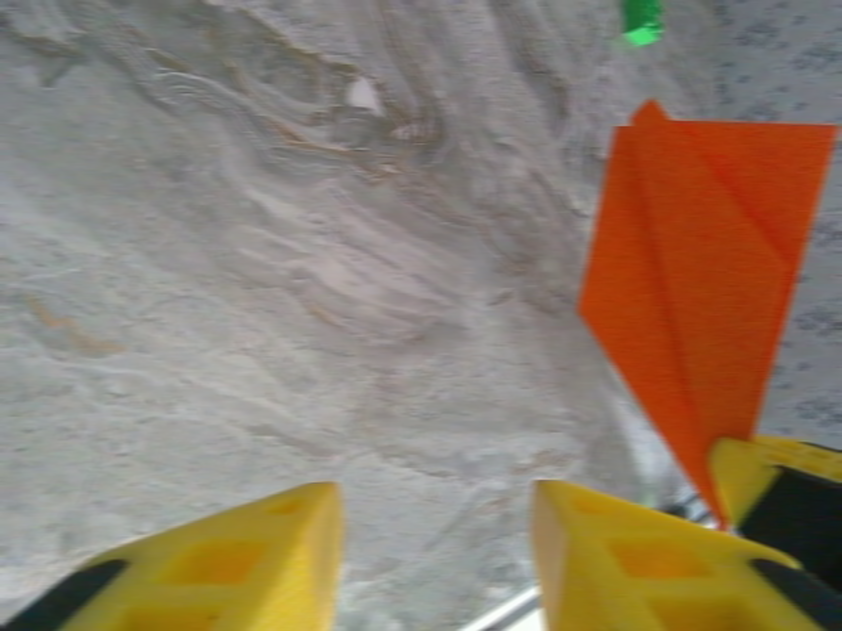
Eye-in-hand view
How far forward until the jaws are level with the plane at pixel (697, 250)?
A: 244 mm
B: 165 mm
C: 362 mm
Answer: B: 165 mm
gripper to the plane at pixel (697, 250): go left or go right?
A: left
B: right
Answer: B: right
